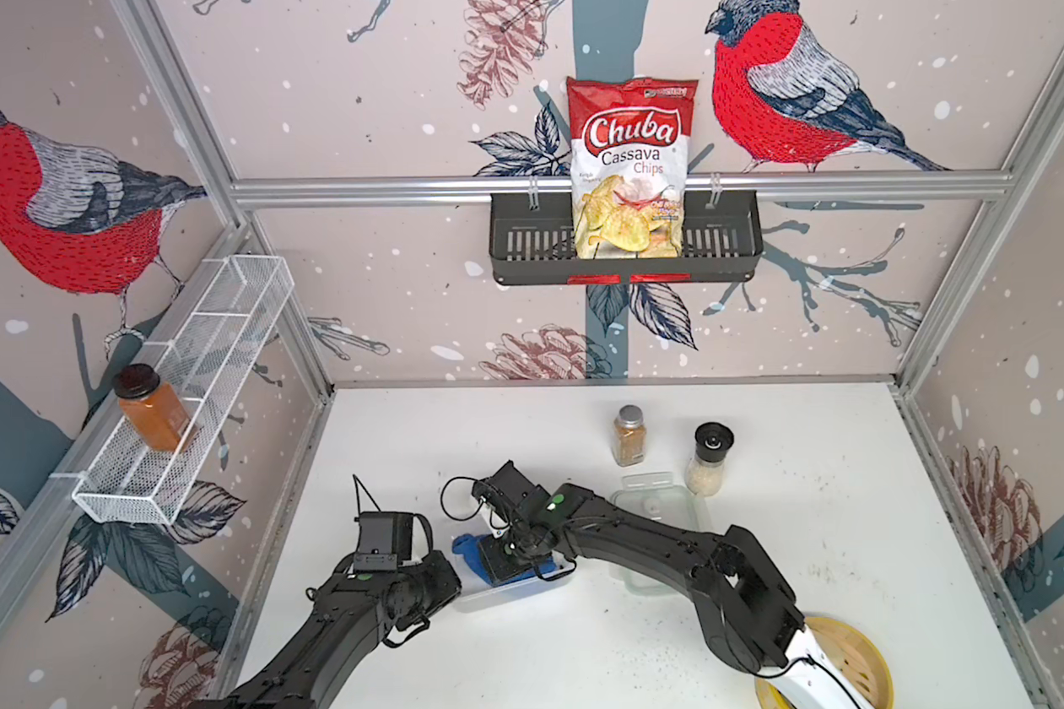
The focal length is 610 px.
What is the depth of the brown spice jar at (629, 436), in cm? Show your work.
Actual size: about 11.1 cm
Opposite edges: (629, 405), (629, 468)
Size in pixels = 468 - 405 = 63 px
Depth = focal length * actual size / size in pixels = 610 * 11.1 / 63 = 107.5 cm
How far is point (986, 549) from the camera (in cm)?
103.7
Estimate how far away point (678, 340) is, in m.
1.229
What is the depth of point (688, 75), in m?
0.872
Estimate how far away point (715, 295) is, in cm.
116.4
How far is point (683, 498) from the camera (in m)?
1.056
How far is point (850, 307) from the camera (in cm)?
118.0
